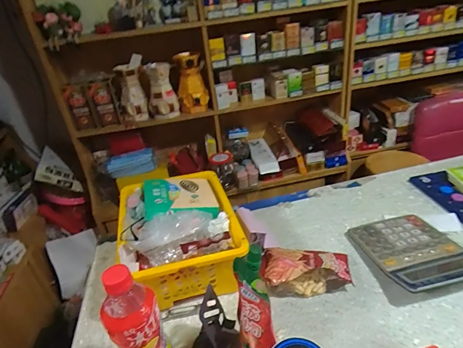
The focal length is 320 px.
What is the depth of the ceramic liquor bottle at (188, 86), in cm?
131.7
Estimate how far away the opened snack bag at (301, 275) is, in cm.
57.0
